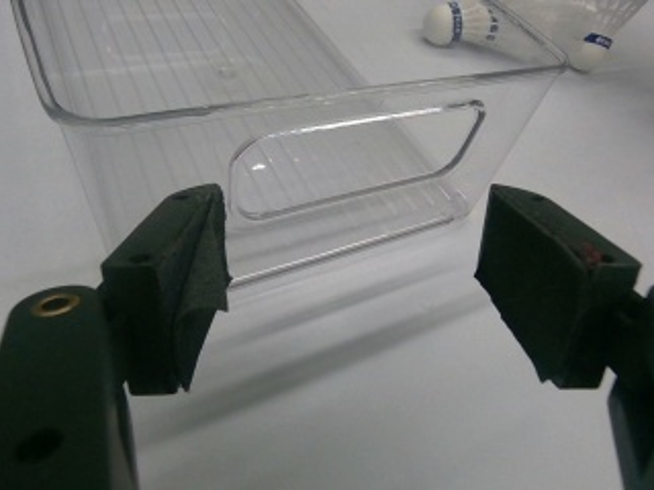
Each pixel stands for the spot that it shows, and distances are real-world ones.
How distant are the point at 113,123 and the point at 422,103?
8.1 cm

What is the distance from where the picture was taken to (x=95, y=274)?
5.90 inches

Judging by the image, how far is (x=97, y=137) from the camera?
3.51 inches

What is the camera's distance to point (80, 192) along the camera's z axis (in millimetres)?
170

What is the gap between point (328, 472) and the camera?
4.96 inches

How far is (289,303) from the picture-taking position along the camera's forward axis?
0.518 feet

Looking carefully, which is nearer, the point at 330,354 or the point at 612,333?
the point at 612,333

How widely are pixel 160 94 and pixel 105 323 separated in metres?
0.176

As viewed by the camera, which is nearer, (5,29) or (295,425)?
(295,425)

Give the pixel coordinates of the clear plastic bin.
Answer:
(207, 70)

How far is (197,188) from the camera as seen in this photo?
0.106m

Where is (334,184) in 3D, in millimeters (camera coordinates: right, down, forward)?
(3, -27, 199)

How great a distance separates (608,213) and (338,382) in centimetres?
17.6

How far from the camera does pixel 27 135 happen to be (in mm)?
184

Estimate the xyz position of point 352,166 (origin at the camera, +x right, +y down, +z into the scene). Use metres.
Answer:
(0.012, -0.037, 0.209)

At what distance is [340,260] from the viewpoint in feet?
0.569

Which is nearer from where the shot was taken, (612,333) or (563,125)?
(612,333)

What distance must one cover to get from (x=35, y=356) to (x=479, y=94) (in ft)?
0.425
